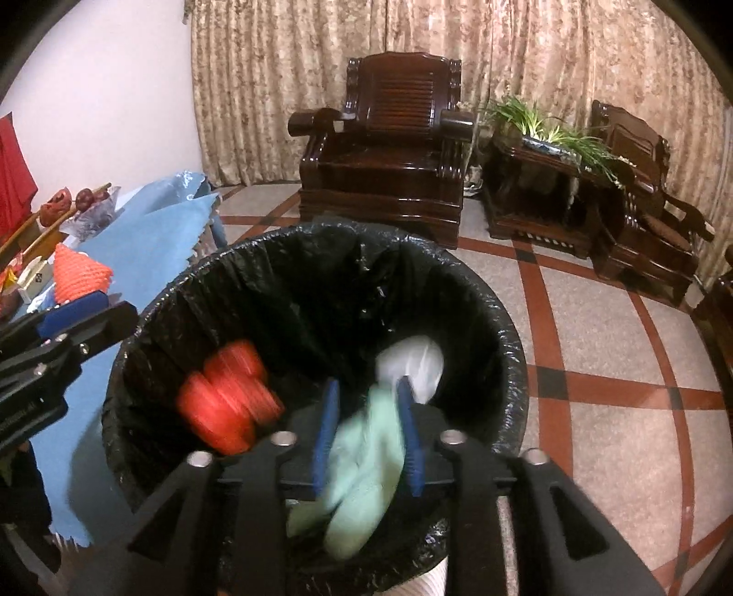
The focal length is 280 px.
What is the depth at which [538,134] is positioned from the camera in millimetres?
1013

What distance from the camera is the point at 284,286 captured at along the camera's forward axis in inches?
12.54

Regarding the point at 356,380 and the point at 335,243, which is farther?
the point at 356,380

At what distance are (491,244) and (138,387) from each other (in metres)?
1.45

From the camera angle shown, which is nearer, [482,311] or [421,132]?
[482,311]

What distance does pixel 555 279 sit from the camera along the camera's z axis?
108.8 centimetres

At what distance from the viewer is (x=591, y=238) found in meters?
1.15

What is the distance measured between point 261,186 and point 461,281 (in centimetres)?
234.6

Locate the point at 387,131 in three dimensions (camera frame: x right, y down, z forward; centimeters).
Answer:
(12.6, -109.6, 145.4)

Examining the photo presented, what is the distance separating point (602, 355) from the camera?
76.8 centimetres

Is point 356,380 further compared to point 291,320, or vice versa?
point 356,380

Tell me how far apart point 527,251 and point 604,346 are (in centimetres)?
64.7

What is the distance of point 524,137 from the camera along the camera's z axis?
1048mm

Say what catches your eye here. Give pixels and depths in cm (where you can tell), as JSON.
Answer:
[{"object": "red plastic bag", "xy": [229, 403]}, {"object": "black bag", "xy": [477, 293], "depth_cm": 22.3}]

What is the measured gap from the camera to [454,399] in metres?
0.24

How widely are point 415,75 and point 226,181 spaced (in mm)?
1906

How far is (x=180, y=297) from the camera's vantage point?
246mm

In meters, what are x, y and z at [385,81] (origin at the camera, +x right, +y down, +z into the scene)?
(0.117, -1.419, 1.304)
